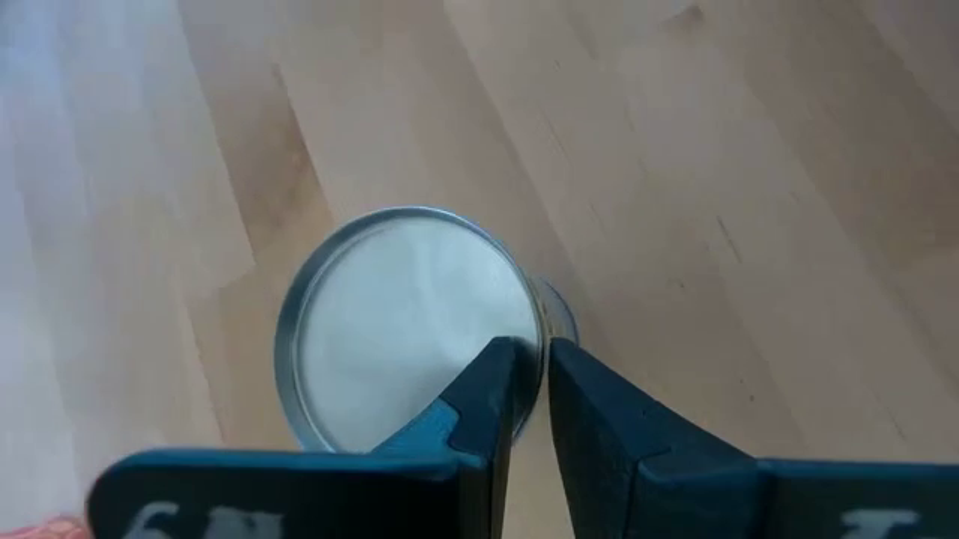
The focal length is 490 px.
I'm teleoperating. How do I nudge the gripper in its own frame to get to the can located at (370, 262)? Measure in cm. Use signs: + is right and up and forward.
-3.6, 1.9, 1.0
